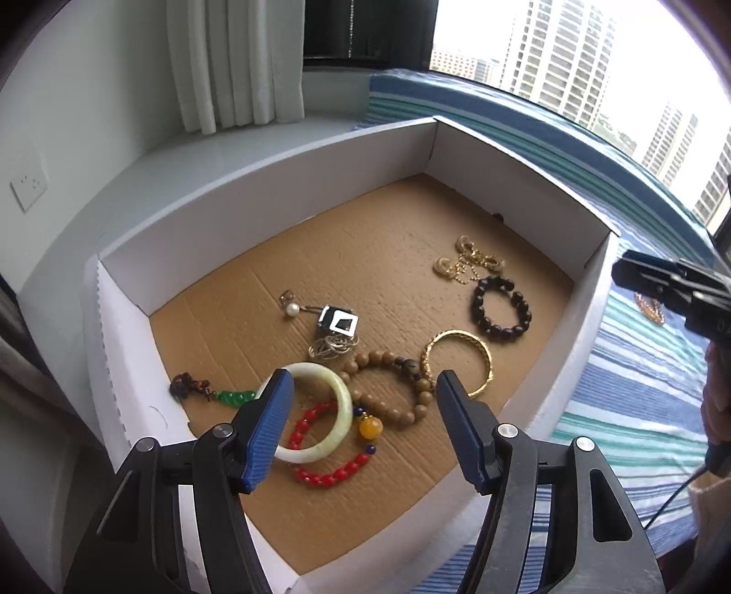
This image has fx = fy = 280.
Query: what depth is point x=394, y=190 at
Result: Approximately 375 mm
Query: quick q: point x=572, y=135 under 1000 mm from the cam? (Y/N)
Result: Y
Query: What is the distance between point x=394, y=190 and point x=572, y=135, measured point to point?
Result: Approximately 507 mm
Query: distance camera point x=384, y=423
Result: Approximately 201 mm
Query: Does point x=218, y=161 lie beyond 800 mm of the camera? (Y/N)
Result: N
